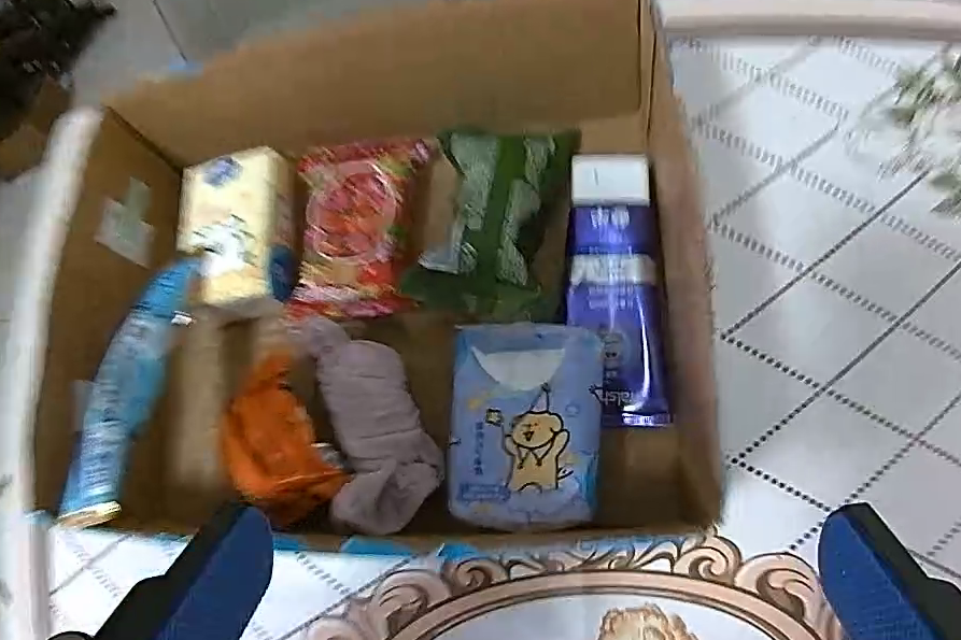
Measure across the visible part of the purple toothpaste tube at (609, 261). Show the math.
Real span: about 14.1 cm
Opposite edges: (601, 155), (623, 426)
Span in pixels = sqrt((623 - 601)^2 + (426 - 155)^2) = 272 px
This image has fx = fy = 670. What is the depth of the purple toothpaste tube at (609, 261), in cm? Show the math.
Distance from the camera = focal length * real span / span in pixels = 670 * 14.1 / 272 = 34.7 cm
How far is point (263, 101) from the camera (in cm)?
34.6
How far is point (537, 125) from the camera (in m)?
0.383
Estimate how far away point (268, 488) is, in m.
0.290
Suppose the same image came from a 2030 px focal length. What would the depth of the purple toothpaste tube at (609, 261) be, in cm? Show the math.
Distance from the camera = focal length * real span / span in pixels = 2030 * 14.1 / 272 = 105.2 cm
